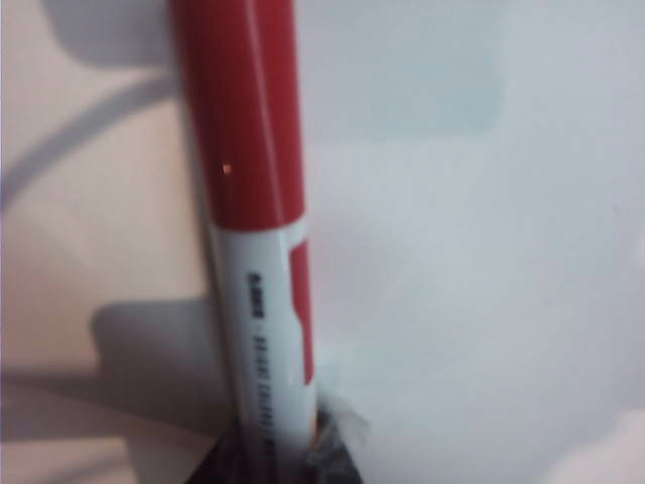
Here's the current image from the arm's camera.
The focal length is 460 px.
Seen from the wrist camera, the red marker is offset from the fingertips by 0.4 cm to the left.
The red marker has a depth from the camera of 6.3 cm.
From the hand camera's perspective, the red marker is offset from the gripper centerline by 7.2 cm up.
